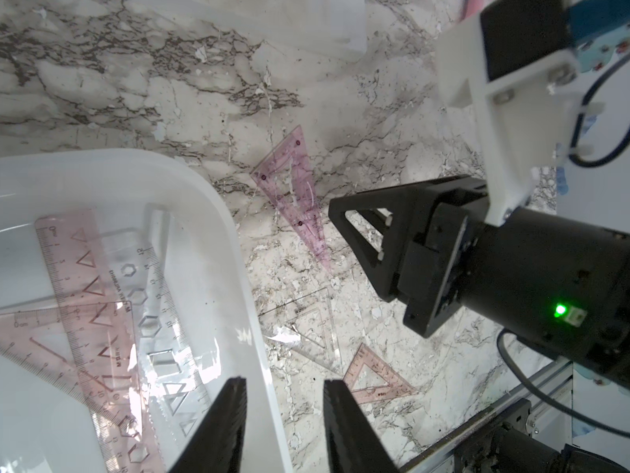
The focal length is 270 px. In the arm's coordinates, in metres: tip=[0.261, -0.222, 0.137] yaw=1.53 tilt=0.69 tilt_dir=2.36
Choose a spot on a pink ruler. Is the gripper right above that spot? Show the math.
Pink ruler: at (281, 174)
Where the gripper would land: (205, 315)
Gap right in the image ≈ 0.065 m
Gap up in the image ≈ 0.109 m
Image right, in the arm's axes = (cos(yaw), sin(yaw)) = (cos(1.53), sin(1.53)) = (0.041, 0.999)
Image up, in the arm's axes = (-sin(yaw), cos(yaw)) = (-0.999, 0.041)
Move = gap right · image right + gap up · image up = 0.065 · (0.041, 0.999) + 0.109 · (-0.999, 0.041) = (-0.106, 0.069) m
Target = tip + move = (0.261, -0.222) + (-0.106, 0.069) = (0.155, -0.153) m
Length of the move = √((-0.106)² + 0.069²) = 0.126 m
Lined up (within 0.02 m)? 0.126 ≥ 0.02, so no
